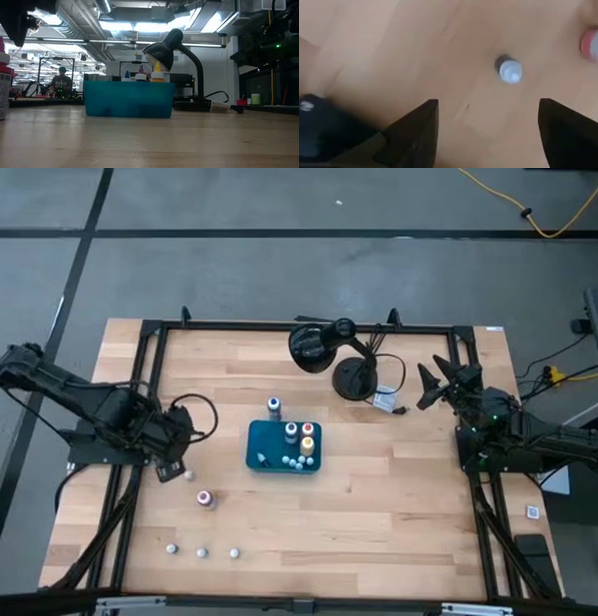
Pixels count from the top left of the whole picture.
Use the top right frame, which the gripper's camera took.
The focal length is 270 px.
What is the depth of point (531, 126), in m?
0.09
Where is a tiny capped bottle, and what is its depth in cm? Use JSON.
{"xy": [508, 68], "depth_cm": 23.1}
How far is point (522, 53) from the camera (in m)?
0.25
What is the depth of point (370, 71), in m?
0.26
